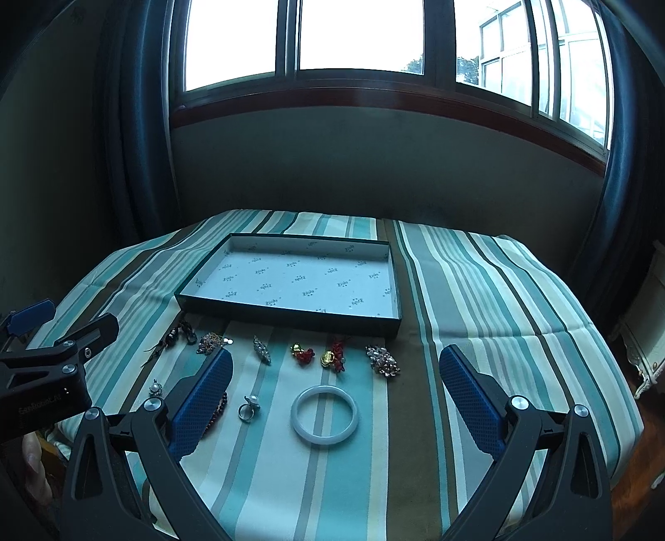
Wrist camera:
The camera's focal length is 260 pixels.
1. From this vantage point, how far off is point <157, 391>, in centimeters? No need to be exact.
approx. 23 cm
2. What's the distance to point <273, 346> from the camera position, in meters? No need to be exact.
approx. 0.31 m
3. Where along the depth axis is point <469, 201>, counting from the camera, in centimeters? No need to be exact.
approx. 84 cm
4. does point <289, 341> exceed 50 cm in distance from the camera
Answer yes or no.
no
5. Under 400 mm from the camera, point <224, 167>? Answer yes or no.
no
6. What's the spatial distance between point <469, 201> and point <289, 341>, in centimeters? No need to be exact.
approx. 86 cm
